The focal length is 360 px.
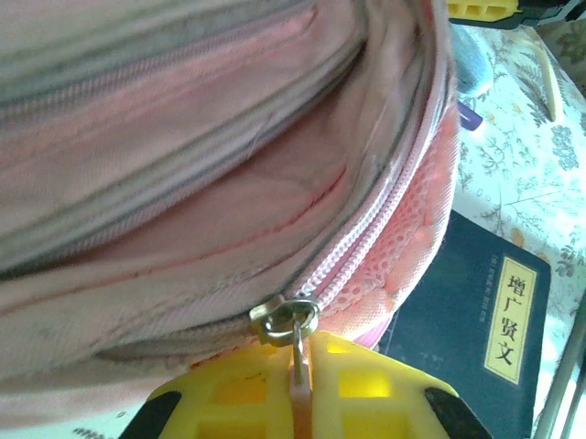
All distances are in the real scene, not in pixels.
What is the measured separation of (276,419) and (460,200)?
30.2cm

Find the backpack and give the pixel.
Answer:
[230,183]

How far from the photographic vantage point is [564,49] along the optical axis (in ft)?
1.71

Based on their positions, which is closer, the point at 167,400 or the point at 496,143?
the point at 167,400

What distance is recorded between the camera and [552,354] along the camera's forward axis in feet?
1.01

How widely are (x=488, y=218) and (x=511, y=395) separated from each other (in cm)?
14.9

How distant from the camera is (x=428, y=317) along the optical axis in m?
0.25

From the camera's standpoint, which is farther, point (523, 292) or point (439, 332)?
point (523, 292)

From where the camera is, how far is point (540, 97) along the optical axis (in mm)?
436

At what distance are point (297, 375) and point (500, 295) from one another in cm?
25.8

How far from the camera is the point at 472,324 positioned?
0.843 feet

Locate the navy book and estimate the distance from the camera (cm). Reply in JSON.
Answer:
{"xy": [476, 320], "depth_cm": 25.9}

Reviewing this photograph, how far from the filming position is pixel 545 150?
1.323 ft

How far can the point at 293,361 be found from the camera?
7.5cm

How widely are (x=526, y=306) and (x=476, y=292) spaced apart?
4.6cm

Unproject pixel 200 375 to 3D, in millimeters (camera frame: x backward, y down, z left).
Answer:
(-70, 31, 19)

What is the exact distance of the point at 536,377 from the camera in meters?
0.26

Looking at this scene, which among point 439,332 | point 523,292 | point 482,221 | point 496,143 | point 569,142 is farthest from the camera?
point 569,142

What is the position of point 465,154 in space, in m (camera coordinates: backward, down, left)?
(-0.337, -0.063, -0.161)
